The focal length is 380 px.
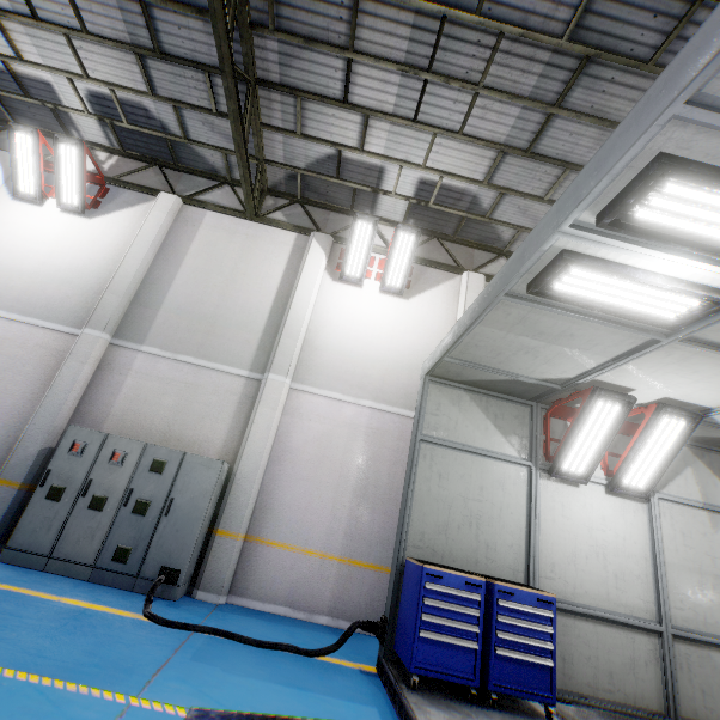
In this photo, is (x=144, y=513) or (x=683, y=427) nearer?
(x=683, y=427)

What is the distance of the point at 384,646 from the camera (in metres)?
5.10

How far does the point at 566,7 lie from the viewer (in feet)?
18.4

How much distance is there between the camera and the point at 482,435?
6364 mm

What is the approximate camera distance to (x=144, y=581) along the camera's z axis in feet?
20.0

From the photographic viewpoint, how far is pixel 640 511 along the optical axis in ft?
20.6

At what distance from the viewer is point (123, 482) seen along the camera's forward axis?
6513 millimetres

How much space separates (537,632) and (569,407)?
3388 mm

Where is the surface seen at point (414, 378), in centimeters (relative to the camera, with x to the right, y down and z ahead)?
(122, 40, 868)

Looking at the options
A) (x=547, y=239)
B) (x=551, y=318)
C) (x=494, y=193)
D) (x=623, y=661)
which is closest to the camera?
(x=547, y=239)

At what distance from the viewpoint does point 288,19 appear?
6428 mm

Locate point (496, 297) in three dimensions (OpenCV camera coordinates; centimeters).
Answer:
(148, -69, 417)

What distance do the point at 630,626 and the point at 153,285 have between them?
1062cm

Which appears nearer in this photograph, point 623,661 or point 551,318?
point 551,318

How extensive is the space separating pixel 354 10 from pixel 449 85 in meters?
2.01

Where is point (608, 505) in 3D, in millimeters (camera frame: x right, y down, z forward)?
(3959, 2310, 6247)

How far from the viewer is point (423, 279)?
9698mm

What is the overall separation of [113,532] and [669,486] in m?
9.20

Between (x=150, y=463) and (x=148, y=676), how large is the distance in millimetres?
3675

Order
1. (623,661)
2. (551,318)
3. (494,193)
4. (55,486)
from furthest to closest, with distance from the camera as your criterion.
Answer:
(494,193)
(55,486)
(623,661)
(551,318)

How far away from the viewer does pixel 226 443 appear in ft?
25.0

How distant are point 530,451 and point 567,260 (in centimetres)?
396

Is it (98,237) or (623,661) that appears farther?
(98,237)
